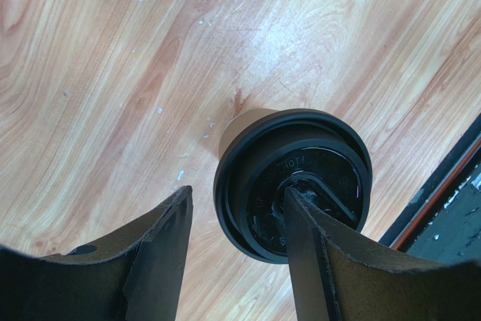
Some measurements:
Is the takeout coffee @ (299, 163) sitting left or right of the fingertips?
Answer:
right
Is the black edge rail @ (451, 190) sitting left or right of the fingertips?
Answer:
right
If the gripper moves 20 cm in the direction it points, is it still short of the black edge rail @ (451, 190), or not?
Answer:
no
